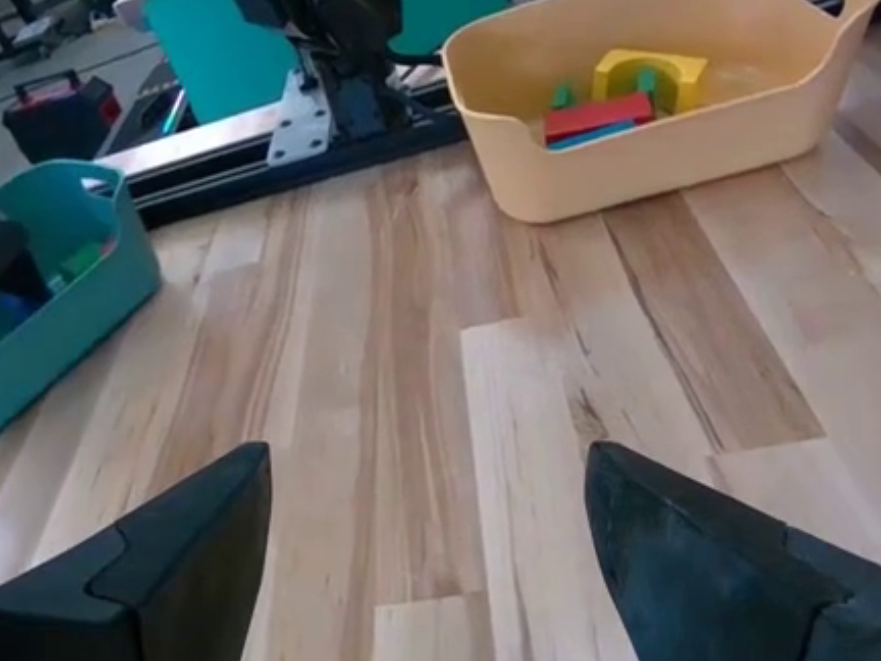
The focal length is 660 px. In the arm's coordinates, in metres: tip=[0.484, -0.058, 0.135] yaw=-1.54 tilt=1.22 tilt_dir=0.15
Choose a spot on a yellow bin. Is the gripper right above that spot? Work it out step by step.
Yellow bin: pixel (535, 160)
Going straight down, the gripper lands: below the image
Offset right in the image ~ 0.050 m
Offset up in the image ~ 0.260 m
Image right, in the arm's axes = (cos(yaw), sin(yaw)) = (cos(-1.54), sin(-1.54)) = (0.031, -1.000)
Image up, in the arm's axes = (-sin(yaw), cos(yaw)) = (1.000, 0.031)
Move = offset right * image right + offset up * image up = 0.050 * (0.031, -1.000) + 0.260 * (1.000, 0.031) = (0.262, -0.042) m
New position = tip + move = (0.484, -0.058) + (0.262, -0.042) = (0.746, -0.100) m
Distance to move = sqrt(0.262**2 + (-0.042)**2) = 0.265 m
Lined up (within 0.02 m)? 0.265 >= 0.02, so no
